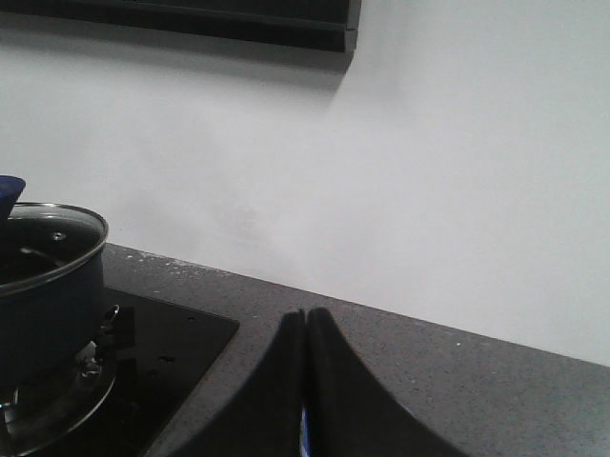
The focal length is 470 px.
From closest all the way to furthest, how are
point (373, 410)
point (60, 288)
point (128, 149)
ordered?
point (373, 410) → point (60, 288) → point (128, 149)

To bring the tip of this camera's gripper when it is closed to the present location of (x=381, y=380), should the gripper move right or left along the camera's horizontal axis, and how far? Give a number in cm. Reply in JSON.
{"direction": "right", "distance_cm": 7.3}

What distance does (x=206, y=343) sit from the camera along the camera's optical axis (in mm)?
493

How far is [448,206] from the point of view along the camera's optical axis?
50.5 centimetres

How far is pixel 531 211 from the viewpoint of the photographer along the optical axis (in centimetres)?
48.1

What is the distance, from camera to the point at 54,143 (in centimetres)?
63.1

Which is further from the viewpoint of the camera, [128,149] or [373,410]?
[128,149]

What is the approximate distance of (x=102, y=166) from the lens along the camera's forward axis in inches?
24.53

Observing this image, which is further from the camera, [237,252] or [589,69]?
[237,252]

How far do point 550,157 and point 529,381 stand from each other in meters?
0.232

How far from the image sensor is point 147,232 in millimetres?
647

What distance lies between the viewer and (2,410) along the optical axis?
35.0cm

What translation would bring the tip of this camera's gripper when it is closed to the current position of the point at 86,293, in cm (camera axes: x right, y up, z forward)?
(-17.6, -2.8, 25.4)

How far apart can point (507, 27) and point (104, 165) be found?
1.648 ft

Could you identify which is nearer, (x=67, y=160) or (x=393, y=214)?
(x=393, y=214)

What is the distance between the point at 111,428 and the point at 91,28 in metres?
0.439

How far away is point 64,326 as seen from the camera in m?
0.355

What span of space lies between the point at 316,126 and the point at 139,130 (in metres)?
0.231

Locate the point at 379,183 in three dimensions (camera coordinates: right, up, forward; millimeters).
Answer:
(79, 39, 518)

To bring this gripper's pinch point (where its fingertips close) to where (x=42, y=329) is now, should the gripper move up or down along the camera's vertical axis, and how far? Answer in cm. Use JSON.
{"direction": "down", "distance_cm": 4.8}

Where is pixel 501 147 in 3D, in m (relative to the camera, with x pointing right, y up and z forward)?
(0.191, 0.071, 0.466)

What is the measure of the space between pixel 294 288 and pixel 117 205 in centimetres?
27.0

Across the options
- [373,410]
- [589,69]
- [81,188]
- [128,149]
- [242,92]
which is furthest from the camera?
[81,188]

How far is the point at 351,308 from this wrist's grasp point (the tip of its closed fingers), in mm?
473

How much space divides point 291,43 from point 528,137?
0.805 feet

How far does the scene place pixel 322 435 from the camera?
70mm

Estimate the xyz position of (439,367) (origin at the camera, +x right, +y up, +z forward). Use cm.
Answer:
(13.9, -15.8, 49.9)
